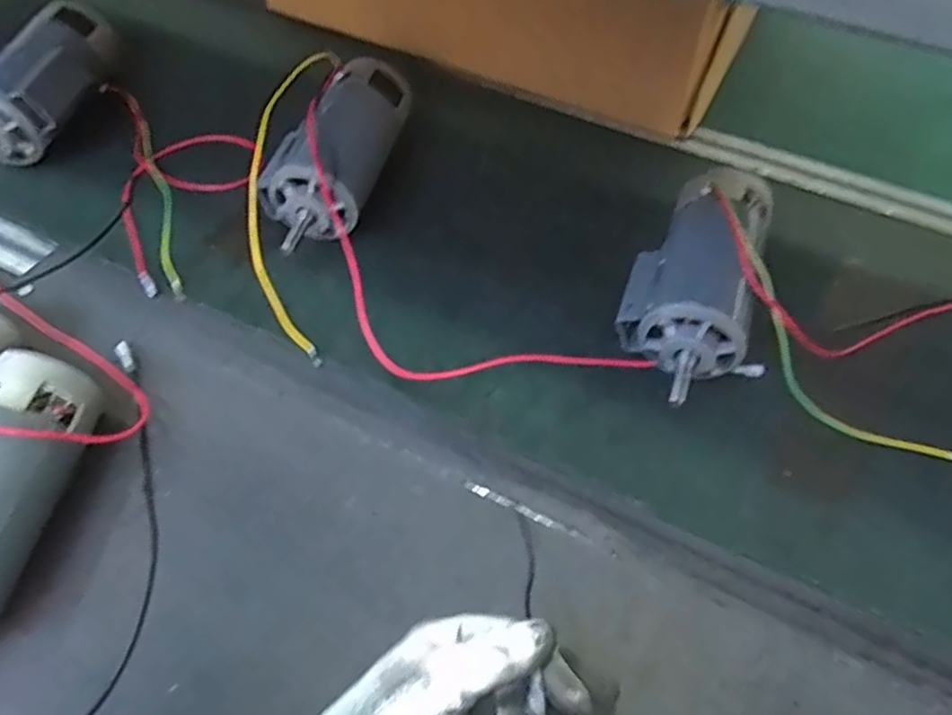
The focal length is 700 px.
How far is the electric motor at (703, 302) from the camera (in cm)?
57.6
